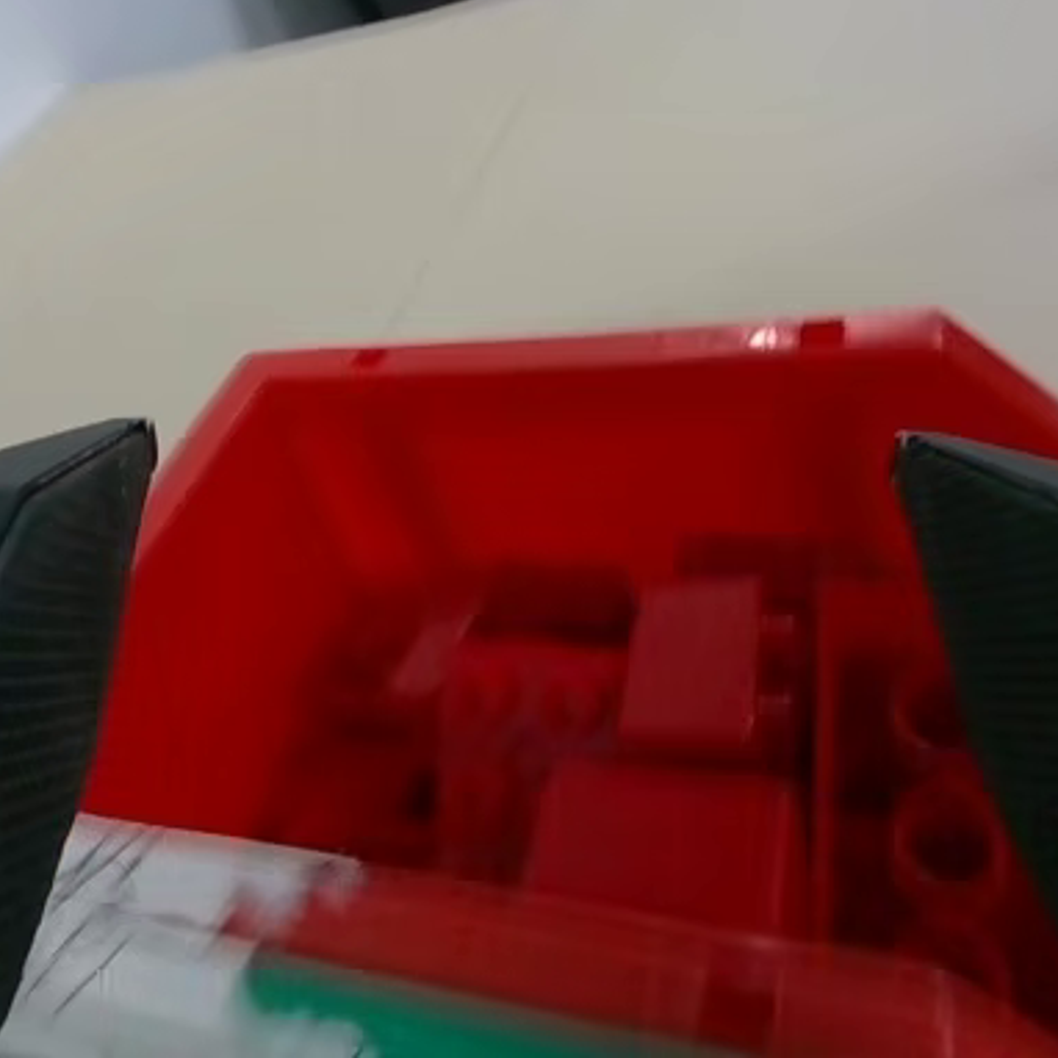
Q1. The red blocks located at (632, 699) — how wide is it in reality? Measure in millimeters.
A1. 27 millimeters

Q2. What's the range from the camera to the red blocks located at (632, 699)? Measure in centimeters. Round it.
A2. 18 centimeters

